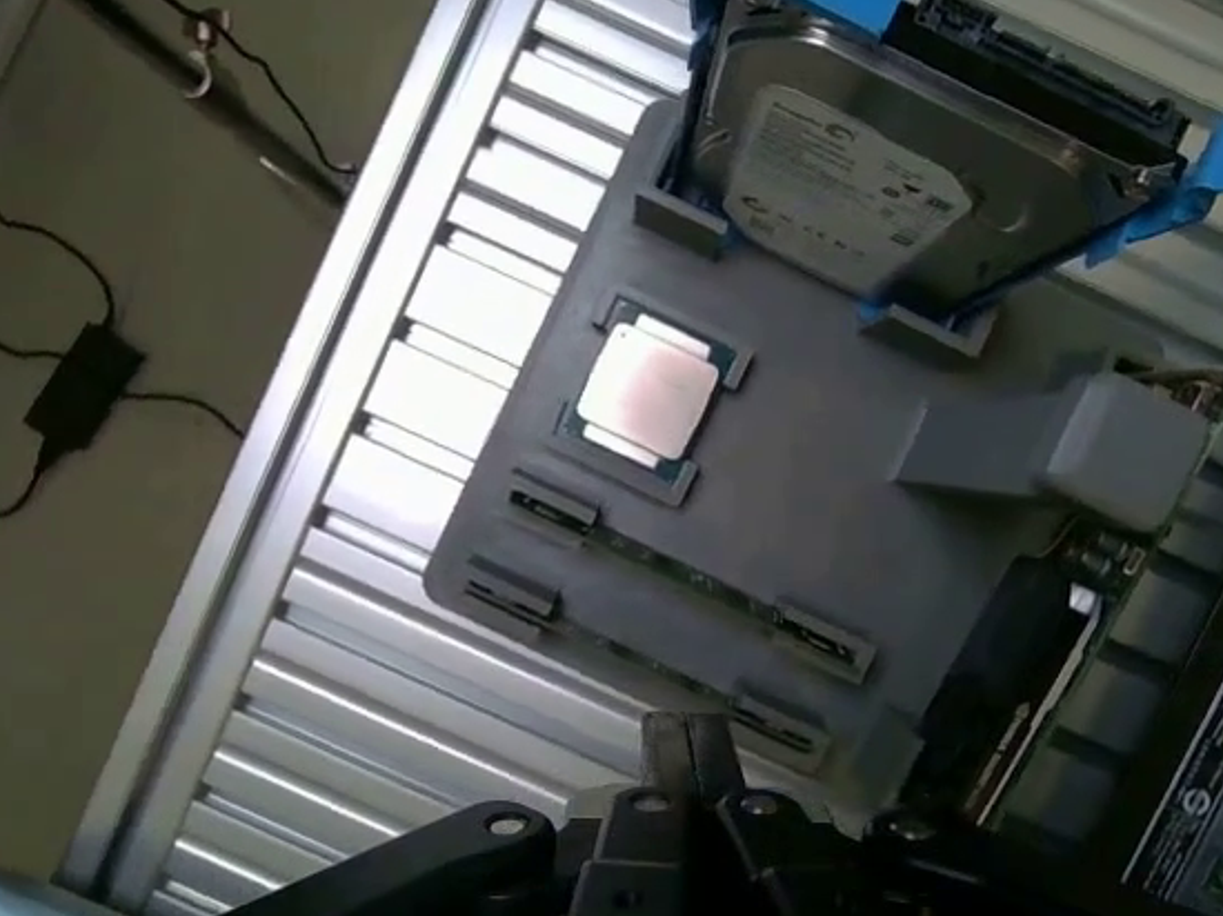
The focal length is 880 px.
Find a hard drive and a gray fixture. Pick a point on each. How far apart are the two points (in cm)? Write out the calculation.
Hard drive: pixel (883, 156), depth ≈ 21.1 cm
Gray fixture: pixel (841, 503), depth ≈ 32.6 cm
Gap across the image ≈ 8.8 cm
Depth gap = 32.6 - 21.1 = 11.5 cm
Straight-line distance = √(gap across the image² + depth gap²) = √(8.8² + 11.5²) = 14.5 cm
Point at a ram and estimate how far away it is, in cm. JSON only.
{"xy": [683, 579], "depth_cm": 32.8}
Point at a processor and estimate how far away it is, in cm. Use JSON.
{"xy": [650, 390], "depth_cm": 31.2}
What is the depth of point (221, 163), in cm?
118.3
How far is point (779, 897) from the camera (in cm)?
8.6
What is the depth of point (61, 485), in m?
1.211
